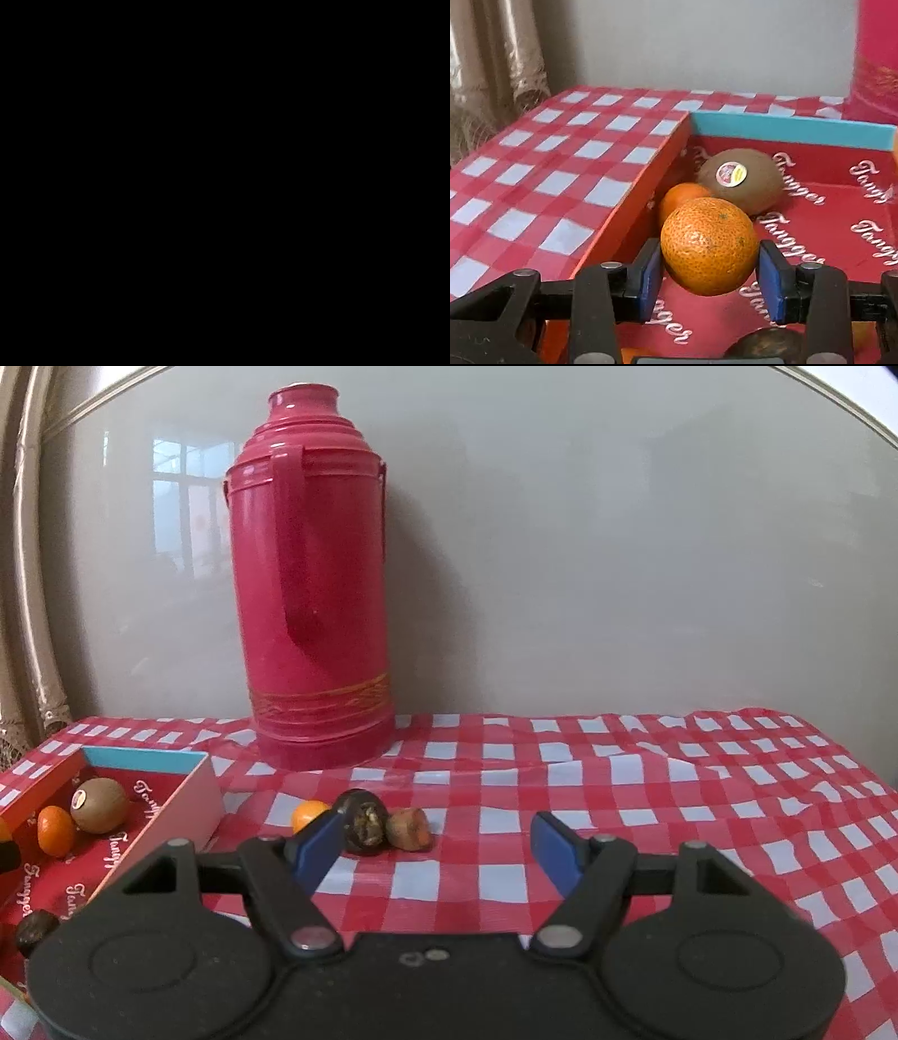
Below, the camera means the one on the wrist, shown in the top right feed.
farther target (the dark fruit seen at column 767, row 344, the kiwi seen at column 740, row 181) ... The kiwi
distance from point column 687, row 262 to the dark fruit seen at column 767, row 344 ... 7 cm
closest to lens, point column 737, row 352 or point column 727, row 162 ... Point column 737, row 352
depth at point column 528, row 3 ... 53 cm
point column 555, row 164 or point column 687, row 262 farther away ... Point column 555, row 164
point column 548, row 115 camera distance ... 49 cm
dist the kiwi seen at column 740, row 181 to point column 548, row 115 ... 32 cm
